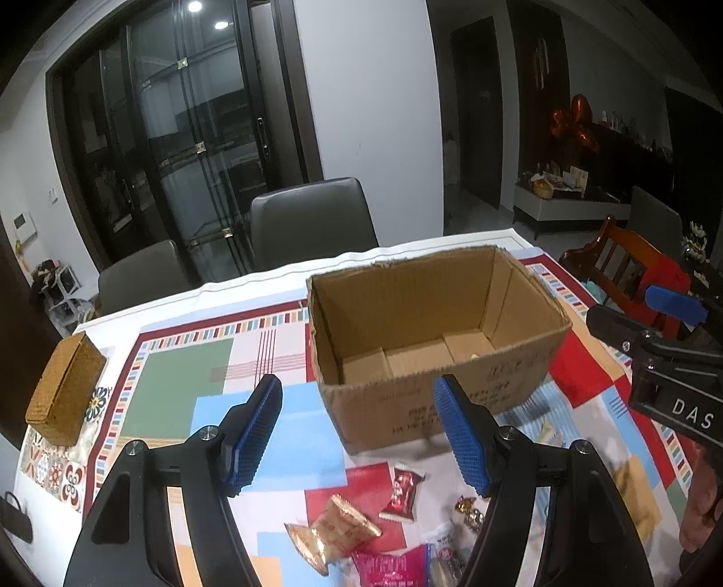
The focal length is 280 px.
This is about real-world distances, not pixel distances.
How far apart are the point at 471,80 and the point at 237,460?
3493mm

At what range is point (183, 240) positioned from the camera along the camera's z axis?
137.7 centimetres

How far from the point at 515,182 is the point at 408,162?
154.4cm

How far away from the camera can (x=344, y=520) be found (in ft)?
0.690

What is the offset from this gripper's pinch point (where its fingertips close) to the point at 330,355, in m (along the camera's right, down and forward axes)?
(-0.032, 0.022, 0.193)

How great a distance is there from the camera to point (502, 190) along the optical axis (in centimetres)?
231.9

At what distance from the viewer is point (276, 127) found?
1.071 m

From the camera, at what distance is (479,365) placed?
195 millimetres

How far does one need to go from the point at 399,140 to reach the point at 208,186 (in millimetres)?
986

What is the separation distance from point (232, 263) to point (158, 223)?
0.556 meters

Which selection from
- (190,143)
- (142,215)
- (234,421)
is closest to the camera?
(234,421)

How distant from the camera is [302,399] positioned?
13.86 inches

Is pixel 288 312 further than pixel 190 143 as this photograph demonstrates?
No

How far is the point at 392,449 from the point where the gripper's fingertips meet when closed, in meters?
0.201

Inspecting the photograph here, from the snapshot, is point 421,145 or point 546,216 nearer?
point 421,145

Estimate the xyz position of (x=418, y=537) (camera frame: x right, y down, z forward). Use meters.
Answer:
(0.060, 0.229, 0.201)

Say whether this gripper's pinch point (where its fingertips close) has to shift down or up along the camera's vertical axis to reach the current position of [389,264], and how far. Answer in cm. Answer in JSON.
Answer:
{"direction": "up", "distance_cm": 8.1}

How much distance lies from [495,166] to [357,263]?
2.595m

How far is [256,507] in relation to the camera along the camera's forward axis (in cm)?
23.8

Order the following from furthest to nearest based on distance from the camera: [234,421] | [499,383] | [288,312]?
[288,312]
[499,383]
[234,421]

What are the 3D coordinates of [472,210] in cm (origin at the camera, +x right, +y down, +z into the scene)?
(116.4, -98.8, 254.7)

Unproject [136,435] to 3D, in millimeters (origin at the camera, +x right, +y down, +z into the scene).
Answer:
(-361, 209, 308)

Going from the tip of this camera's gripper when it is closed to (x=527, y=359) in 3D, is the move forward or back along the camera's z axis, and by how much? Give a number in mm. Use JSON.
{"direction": "forward", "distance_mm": 77}

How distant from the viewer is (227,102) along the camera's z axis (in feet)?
3.102

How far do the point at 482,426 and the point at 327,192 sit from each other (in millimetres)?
843

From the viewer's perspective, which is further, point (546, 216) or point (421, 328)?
point (546, 216)

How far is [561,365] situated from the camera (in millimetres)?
323
